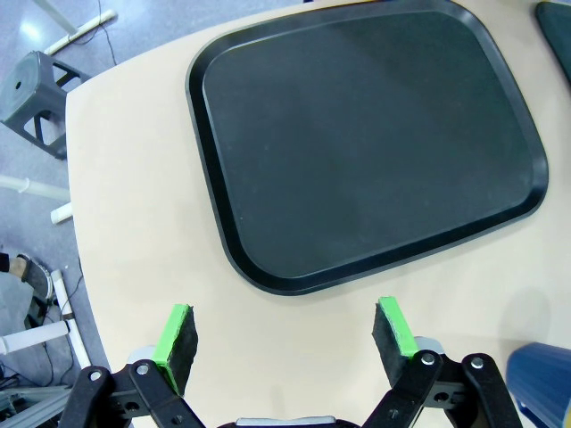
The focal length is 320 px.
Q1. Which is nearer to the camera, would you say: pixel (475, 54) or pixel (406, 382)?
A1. It's pixel (406, 382).

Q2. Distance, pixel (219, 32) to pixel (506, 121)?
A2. It comes to 0.322 m.

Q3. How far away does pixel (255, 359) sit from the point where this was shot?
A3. I'd say 0.274 m.

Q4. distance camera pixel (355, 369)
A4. It's roughly 0.268 m from the lens.

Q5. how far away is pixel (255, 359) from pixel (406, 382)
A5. Around 0.220 m.

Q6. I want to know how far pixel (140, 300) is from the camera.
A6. 0.286 m.

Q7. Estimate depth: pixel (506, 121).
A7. The depth is 0.277 m.

